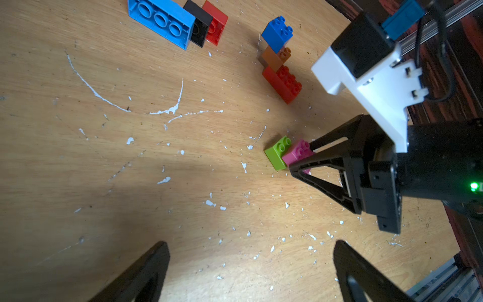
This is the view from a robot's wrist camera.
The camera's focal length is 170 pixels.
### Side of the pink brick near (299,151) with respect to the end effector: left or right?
The pink brick near (299,151) lies to the gripper's right.

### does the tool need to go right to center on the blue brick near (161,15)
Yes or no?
no

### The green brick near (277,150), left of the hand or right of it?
Compared with the jaws, the green brick near (277,150) is off to the right.

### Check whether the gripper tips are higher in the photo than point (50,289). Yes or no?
Yes.

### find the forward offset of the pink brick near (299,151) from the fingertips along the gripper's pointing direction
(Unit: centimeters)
The pink brick near (299,151) lies ahead of the gripper tips, along the gripper axis, by 11.6 cm.

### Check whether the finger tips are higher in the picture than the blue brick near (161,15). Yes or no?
No.

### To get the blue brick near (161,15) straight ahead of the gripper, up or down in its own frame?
In the end effector's frame, the vertical direction toward the blue brick near (161,15) is up.

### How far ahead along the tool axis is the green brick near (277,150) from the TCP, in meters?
The green brick near (277,150) lies ahead of the gripper tips, along the gripper axis, by 0.130 m.

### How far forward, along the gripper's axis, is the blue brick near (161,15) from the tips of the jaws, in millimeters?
Moving straight along its axis, the tool tip reaches the level of the blue brick near (161,15) after 164 mm.

